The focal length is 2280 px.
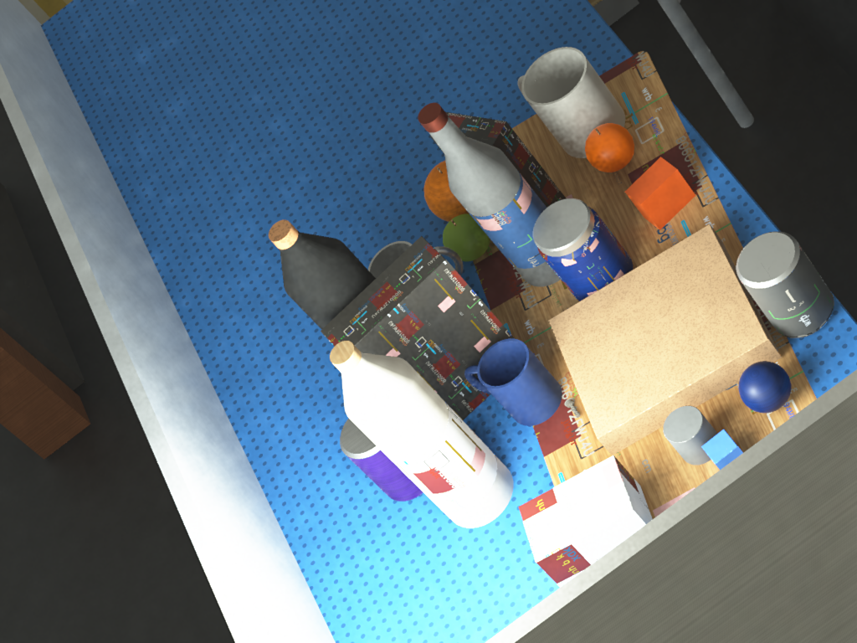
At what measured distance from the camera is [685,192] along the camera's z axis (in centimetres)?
271.4

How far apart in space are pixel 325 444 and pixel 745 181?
4.640 ft

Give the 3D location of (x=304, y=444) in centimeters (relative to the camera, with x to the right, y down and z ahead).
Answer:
(-15.4, 15.3, 282.5)

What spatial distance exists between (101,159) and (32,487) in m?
1.308

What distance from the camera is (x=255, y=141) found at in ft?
10.513

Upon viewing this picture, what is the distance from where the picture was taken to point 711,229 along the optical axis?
2629mm

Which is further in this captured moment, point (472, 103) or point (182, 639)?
point (182, 639)

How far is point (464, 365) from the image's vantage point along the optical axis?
2668 mm

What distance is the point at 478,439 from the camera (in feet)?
8.435

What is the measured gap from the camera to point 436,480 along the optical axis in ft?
8.323

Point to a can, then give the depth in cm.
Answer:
(785, 285), 245.2 cm

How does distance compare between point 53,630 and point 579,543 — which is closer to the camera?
point 579,543

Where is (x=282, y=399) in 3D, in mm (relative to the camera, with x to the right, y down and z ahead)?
(-185, 99, 2889)

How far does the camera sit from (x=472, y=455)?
2546 millimetres

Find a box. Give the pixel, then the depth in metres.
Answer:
(583,519), 2.449 metres

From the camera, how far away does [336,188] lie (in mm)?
3062

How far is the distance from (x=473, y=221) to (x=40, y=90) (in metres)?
0.794

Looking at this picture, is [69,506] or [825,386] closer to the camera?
[825,386]

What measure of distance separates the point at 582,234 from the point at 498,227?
0.372 ft
